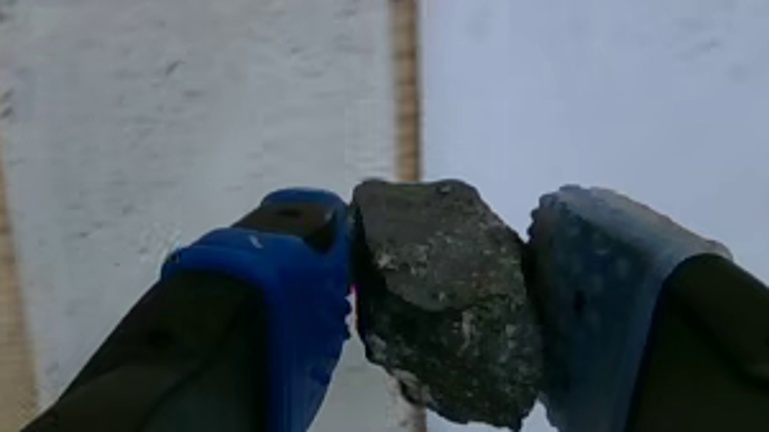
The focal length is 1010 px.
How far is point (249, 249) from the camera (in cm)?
11.5
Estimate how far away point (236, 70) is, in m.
0.150
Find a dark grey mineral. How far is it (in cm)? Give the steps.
Position in the image: (443, 310)
Edges: (448, 182), (448, 417)
Span in the image = 417 - 182 = 235 px
Real span ≈ 3.1 cm
Distance from the camera = focal length * real span / span in the image = 1010 * 3.1 / 235 = 13.3 cm
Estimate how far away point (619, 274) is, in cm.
11.4
